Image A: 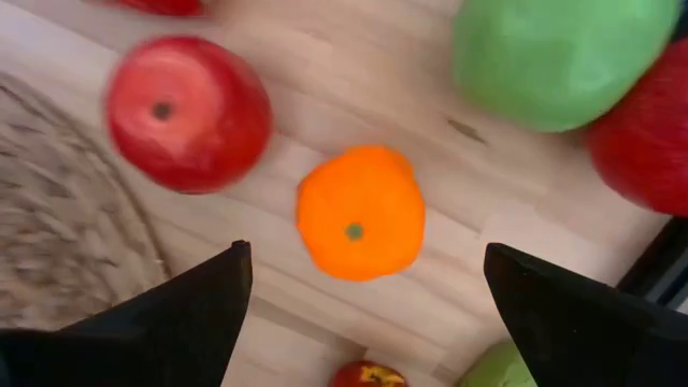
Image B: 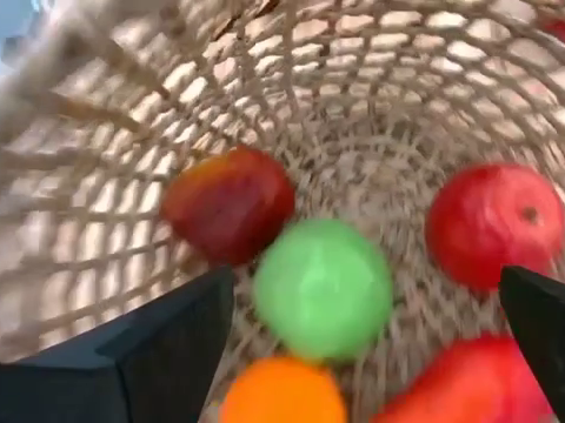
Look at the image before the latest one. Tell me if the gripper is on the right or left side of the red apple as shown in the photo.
right

